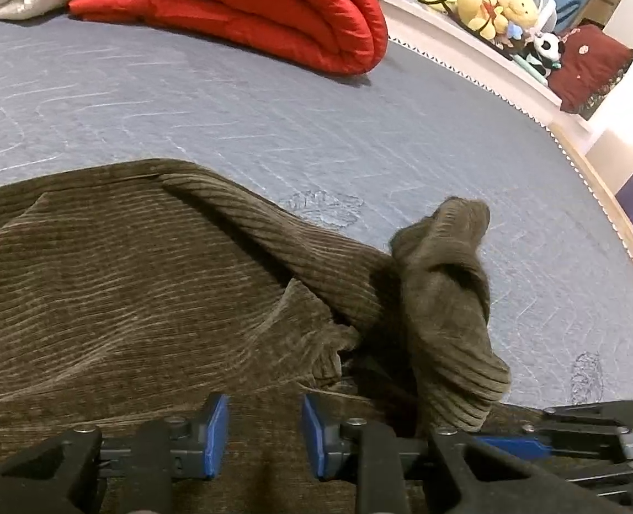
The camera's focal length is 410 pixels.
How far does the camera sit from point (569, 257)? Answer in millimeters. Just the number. 692
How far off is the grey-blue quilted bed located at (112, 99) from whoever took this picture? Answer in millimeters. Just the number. 457
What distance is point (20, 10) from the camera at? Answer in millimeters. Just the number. 514
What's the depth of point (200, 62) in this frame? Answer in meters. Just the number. 0.605
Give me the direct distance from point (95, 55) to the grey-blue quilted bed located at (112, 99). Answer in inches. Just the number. 6.0
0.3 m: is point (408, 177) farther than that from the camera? Yes
